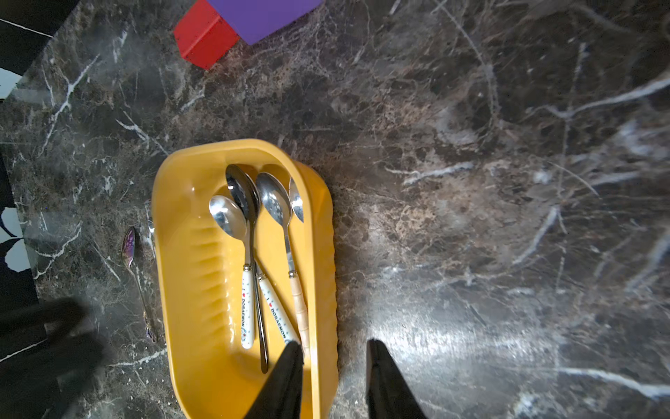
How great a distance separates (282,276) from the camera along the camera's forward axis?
241 mm

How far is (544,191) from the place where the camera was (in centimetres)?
15.2

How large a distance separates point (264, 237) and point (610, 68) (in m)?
0.274

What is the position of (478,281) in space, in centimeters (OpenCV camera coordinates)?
(10.8, 4.5, 17.3)

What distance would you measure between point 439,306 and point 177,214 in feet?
0.820

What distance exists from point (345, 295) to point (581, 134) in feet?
0.640

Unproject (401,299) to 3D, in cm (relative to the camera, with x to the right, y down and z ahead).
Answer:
(5.9, 6.6, 19.7)

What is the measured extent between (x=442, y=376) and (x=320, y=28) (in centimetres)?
28.8

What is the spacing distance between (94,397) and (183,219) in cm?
52.3

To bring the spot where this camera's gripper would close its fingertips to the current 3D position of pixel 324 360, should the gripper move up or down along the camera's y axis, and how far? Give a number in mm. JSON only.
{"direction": "down", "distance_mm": 48}

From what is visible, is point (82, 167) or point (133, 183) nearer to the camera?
point (133, 183)

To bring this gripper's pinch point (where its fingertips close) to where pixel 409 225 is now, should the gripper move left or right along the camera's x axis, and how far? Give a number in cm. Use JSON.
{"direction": "right", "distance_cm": 6.2}

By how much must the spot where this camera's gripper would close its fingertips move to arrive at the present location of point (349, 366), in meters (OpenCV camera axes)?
(0.016, 0.084, 0.129)

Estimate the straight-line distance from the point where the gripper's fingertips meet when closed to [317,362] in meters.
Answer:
0.074

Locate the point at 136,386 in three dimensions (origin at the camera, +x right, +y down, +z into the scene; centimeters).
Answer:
(-32.8, 26.9, 39.4)

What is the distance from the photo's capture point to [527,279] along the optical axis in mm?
161

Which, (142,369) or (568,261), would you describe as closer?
(568,261)

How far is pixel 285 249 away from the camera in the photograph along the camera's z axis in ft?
0.753

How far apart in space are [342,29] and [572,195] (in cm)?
19.8

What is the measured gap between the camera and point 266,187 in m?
0.212

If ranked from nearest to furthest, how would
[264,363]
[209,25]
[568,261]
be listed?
[568,261]
[209,25]
[264,363]

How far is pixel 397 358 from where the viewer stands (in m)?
0.204

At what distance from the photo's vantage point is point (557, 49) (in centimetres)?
14.2

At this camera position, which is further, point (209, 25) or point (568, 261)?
point (209, 25)

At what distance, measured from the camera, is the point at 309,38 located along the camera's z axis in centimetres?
20.5

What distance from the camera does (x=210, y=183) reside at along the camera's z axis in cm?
24.6

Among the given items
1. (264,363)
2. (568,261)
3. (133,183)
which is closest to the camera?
(568,261)
